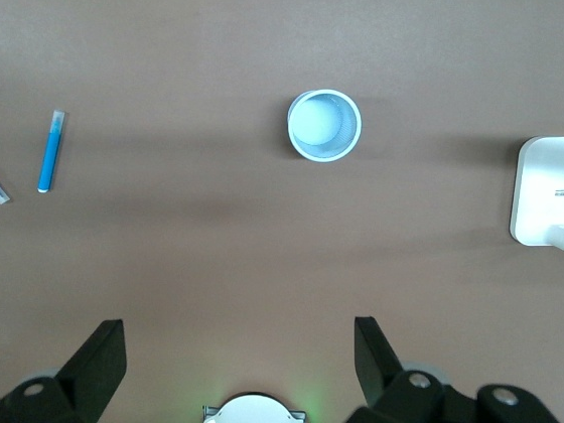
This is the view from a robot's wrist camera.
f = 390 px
What depth does the camera see the blue cup near x=324, y=124 at?
1) 1.221 m
2) 0.266 m
3) 0.124 m
4) 0.570 m
Answer: 4
How much do the fingers need to go left or right to get in line with the blue cup near x=324, y=124?
1) left by 0.100 m
2) right by 0.100 m
Answer: 2
